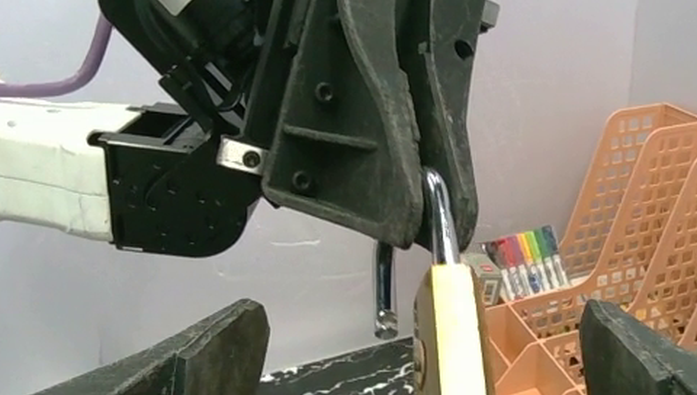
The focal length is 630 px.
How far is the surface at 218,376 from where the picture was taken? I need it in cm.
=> Roughly 11.5 cm.
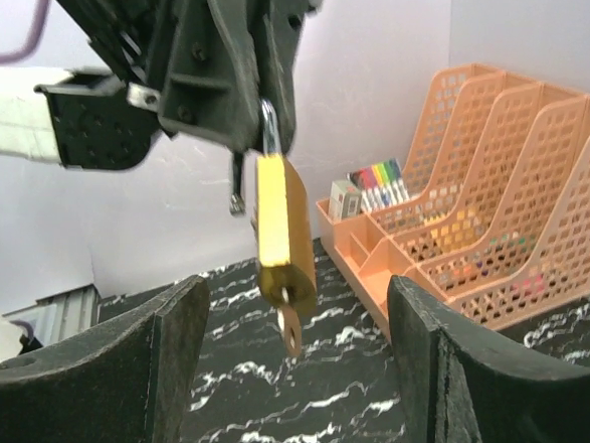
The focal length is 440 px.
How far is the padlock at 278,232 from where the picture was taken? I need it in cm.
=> Roughly 12.9 cm.
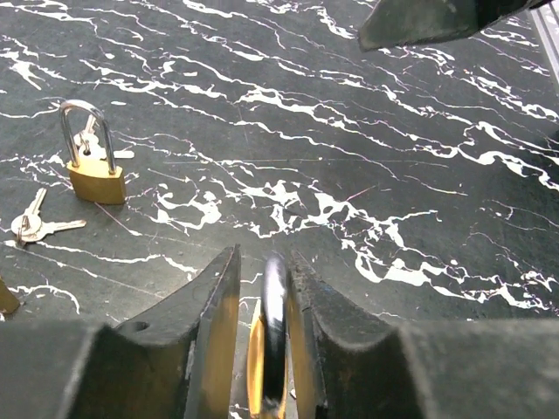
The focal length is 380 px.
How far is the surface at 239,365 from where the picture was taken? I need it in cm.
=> Roughly 19.2 cm.
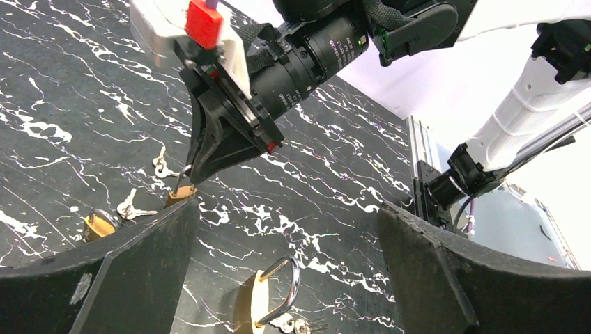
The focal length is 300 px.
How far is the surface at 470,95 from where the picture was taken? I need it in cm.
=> Roughly 76.1 cm.
